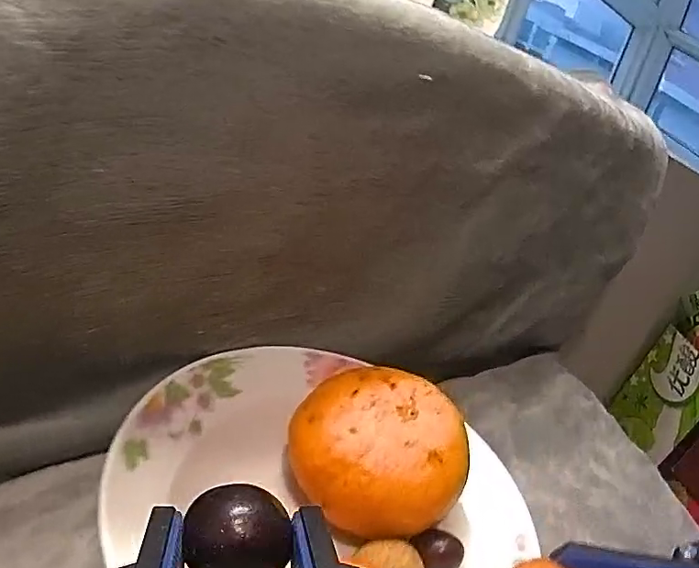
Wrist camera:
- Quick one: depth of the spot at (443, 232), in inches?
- Around 10.4 in.
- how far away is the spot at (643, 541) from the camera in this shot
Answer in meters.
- Around 0.282 m.
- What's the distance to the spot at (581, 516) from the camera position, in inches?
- Around 11.1 in.
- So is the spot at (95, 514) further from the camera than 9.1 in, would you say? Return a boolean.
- False
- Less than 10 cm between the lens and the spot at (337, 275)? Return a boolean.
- False
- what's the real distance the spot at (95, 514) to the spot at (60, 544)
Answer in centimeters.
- Around 2.0 cm.
